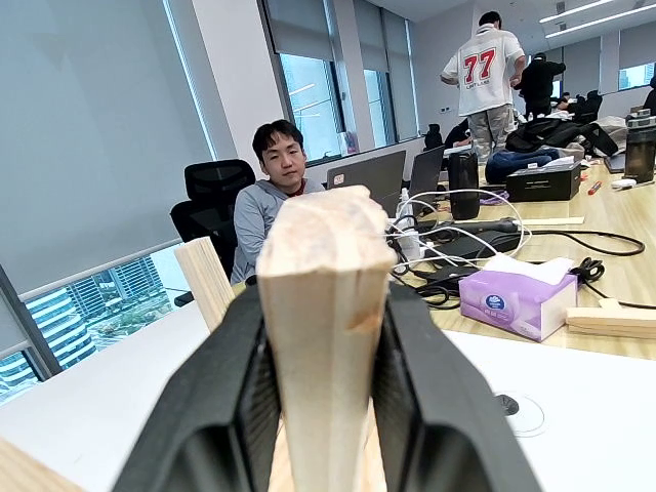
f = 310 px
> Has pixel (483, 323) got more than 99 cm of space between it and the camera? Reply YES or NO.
NO
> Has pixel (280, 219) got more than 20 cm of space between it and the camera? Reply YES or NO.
NO
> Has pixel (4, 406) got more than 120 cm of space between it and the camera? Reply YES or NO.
NO
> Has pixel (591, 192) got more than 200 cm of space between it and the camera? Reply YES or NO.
NO
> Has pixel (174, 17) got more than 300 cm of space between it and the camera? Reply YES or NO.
NO
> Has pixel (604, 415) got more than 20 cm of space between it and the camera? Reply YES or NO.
YES
